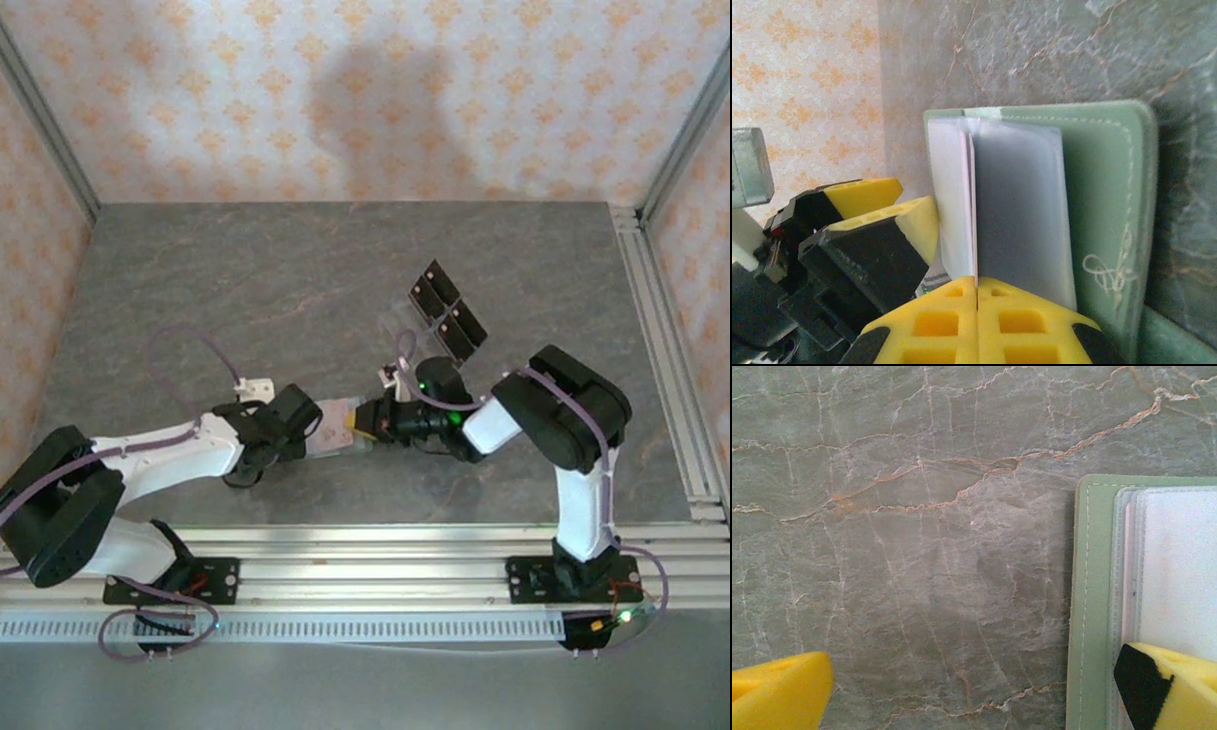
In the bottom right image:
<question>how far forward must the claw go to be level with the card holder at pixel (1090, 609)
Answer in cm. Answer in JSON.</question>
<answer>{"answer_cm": 1.5}</answer>
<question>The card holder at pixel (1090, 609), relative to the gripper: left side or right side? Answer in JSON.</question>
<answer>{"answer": "right"}</answer>
